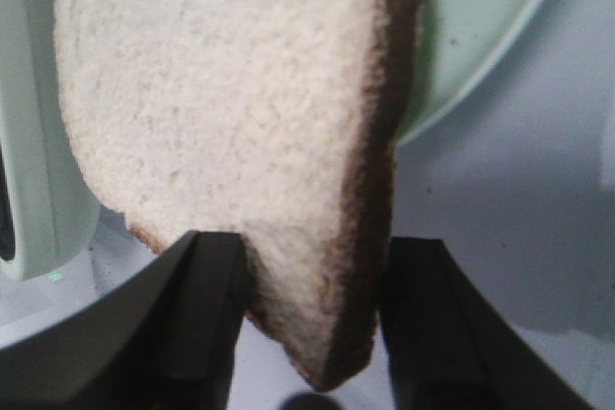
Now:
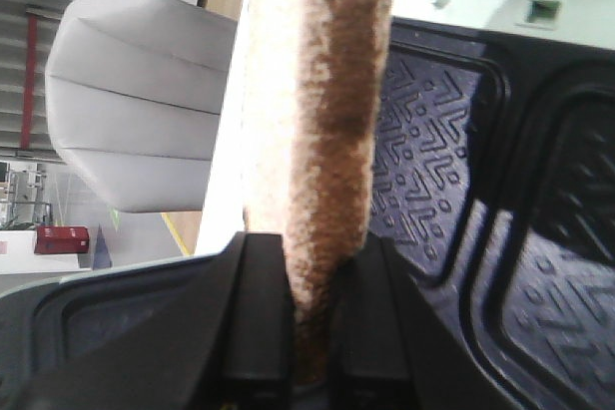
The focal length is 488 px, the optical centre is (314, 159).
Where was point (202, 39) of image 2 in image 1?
out of view
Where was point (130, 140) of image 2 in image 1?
out of view
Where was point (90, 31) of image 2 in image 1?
out of view
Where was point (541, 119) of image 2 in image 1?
out of view
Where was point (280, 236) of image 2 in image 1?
on the gripper
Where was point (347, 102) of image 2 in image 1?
moved
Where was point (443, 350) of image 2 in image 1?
on the gripper
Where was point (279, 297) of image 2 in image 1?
on the gripper
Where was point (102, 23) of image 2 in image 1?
out of view
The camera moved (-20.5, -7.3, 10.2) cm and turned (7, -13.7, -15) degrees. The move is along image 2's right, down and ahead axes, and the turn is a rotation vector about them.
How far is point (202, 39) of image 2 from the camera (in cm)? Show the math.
Same point in image 1: out of view, so can't triangulate
Depth ≈ 107.0 cm
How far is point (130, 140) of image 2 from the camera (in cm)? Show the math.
Same point in image 1: out of view, so can't triangulate
Depth ≈ 115.7 cm
